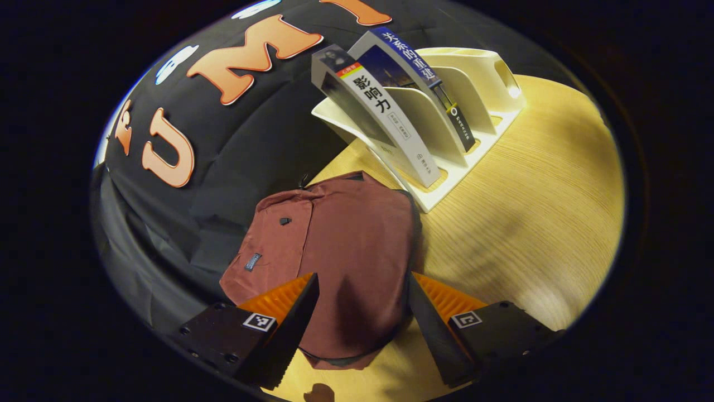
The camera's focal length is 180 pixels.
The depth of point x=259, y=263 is 30.7 centimetres.
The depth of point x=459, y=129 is 20.3 centimetres.
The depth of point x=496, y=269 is 11.3 centimetres.
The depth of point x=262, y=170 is 52.6 centimetres.
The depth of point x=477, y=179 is 18.0 centimetres.
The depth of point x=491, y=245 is 12.9 centimetres.
